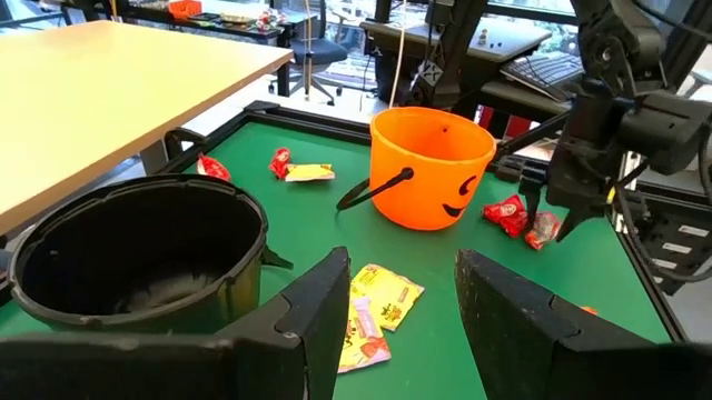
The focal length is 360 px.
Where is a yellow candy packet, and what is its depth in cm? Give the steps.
Pixel: (303, 172)
Opposite edges: (287, 173), (334, 173)
Size in the image = 334 - 287 = 47 px
Physical size: about 7.7 cm
Depth = focal length * physical size / size in the image = 360 * 7.7 / 47 = 59.0 cm
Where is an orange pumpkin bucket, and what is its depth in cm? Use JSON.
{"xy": [434, 149], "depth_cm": 59.6}
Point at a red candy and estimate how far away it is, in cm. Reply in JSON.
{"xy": [542, 233], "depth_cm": 52.3}
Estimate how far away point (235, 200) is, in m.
0.355
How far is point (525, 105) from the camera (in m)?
0.924
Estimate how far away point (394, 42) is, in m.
1.074
